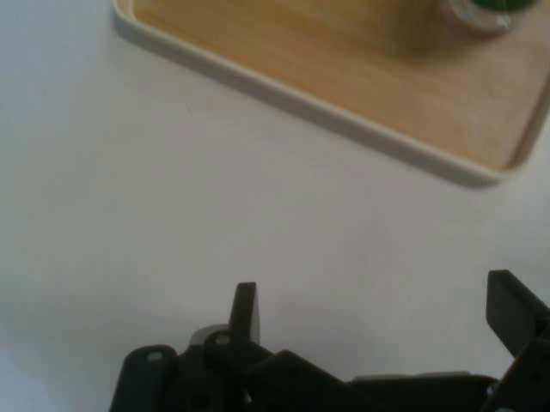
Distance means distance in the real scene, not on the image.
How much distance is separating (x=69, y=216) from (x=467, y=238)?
281 millimetres

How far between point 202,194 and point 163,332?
0.10 m

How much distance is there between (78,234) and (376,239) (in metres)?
0.21

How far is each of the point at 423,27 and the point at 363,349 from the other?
0.22 metres

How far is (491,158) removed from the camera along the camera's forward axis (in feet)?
1.14

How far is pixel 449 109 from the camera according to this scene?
0.35m

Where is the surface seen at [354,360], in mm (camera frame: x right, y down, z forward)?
(53, 105, 350)

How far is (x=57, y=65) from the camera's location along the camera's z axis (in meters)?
0.39

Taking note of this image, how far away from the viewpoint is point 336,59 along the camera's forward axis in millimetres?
362

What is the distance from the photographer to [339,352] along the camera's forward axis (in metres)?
0.35

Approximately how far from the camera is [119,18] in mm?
386

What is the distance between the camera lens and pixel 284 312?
14.10 inches

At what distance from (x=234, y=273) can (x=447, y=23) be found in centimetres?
22.4

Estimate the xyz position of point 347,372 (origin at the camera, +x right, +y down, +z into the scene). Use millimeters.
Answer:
(48, 113, 350)

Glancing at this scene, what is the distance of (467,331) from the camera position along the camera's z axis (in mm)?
342

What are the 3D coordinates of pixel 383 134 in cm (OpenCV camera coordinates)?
(7.3, -4.8, 35.3)

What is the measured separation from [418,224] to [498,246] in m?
0.05

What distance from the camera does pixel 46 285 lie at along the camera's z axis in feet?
1.25
